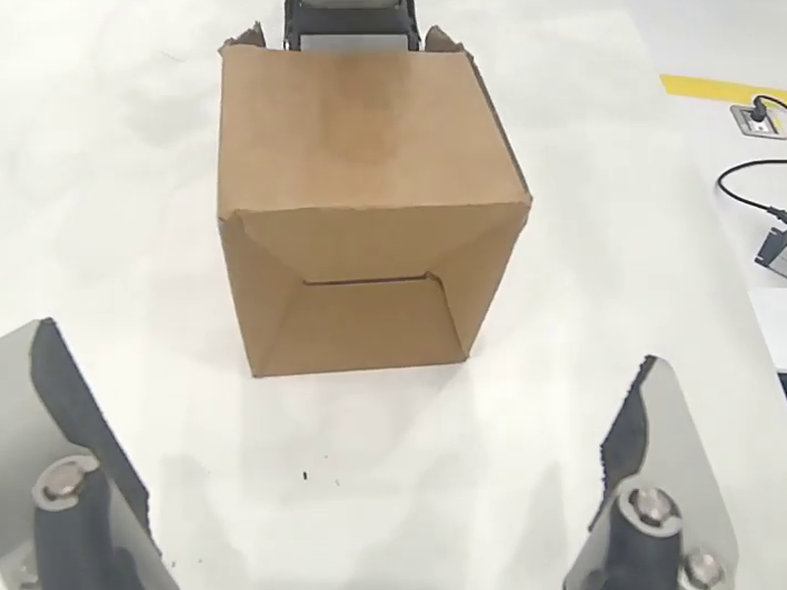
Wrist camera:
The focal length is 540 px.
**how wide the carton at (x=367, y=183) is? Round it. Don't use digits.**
Eight centimetres.

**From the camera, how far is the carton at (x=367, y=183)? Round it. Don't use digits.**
Fourteen centimetres.

